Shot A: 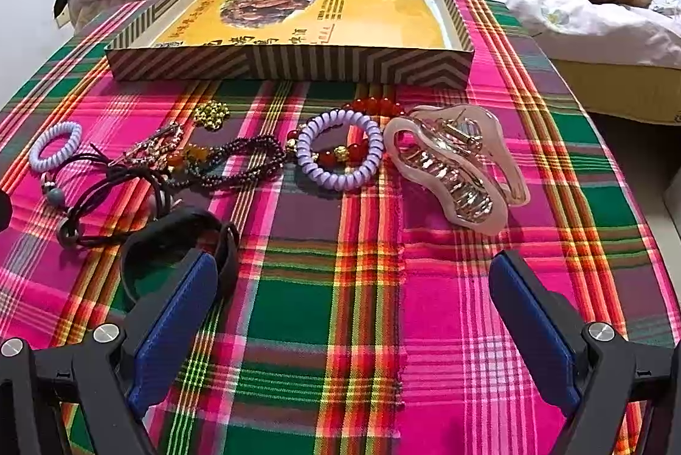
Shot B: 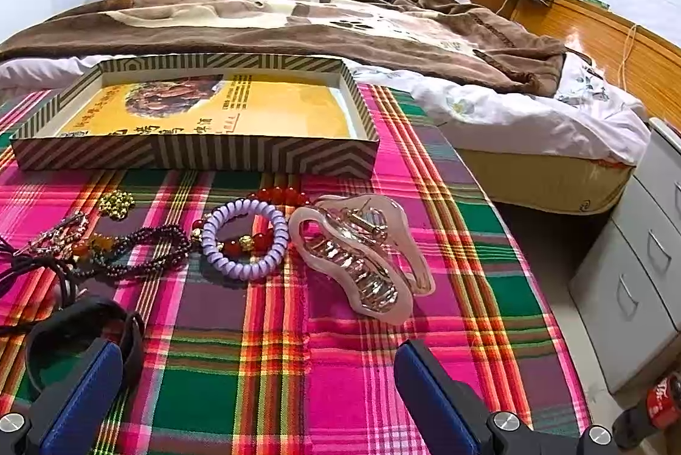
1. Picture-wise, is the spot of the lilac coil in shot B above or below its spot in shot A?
below
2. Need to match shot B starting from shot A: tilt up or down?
up
